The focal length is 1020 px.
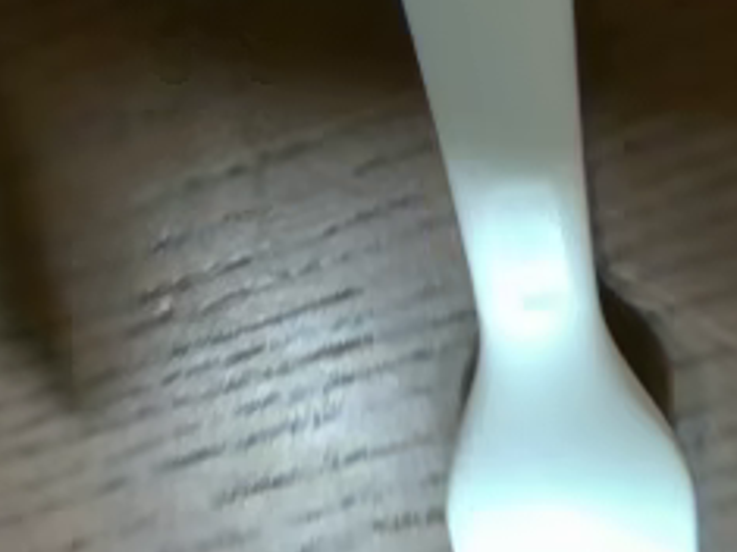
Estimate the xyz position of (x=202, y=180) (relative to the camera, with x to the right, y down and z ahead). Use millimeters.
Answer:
(-16, -10, 104)

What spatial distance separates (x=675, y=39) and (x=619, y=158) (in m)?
0.013

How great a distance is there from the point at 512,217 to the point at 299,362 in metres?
0.029

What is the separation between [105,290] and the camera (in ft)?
0.363

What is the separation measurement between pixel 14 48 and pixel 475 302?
5.2cm

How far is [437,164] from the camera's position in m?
0.102

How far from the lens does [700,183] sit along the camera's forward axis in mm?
100

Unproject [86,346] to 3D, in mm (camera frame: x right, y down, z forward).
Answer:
(-30, 8, 114)

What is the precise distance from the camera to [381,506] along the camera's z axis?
0.390ft

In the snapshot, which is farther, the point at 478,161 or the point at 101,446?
the point at 101,446

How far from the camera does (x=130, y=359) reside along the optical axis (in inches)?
4.47

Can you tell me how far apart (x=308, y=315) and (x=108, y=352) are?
23 mm

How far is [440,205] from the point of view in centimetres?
10.3

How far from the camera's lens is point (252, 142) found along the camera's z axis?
0.102m

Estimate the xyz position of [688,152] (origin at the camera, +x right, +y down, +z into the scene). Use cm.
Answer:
(3.2, -1.2, 9.9)

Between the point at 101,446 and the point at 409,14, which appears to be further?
the point at 101,446

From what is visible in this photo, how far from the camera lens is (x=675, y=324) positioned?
106 mm

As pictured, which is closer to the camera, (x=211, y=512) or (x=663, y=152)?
(x=663, y=152)

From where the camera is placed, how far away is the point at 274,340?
11.1 cm

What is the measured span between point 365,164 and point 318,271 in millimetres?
13

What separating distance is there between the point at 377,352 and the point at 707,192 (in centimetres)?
3.9
